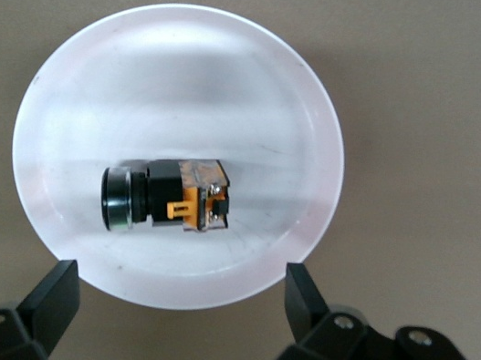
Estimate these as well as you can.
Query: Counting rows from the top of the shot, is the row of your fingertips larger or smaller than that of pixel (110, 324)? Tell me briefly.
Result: The row number is smaller for the fingertips.
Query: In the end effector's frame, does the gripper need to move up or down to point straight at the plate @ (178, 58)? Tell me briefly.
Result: The gripper should go up.
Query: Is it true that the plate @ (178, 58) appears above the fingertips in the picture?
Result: Yes.
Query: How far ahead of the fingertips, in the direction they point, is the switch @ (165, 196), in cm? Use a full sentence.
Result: Looking down the gripper's axis, the fingertips are behind the switch @ (165, 196) by 2.7 centimetres.
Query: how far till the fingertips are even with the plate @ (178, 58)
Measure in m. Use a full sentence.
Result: Ignoring sideways offset, the plate @ (178, 58) is ahead of the fingertips along the approach axis by 0.044 metres.
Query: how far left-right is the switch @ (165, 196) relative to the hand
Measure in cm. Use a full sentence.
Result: Relative to the jaws, the side-to-side position of the switch @ (165, 196) is 1.2 centimetres left.
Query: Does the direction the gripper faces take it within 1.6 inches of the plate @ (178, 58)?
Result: no
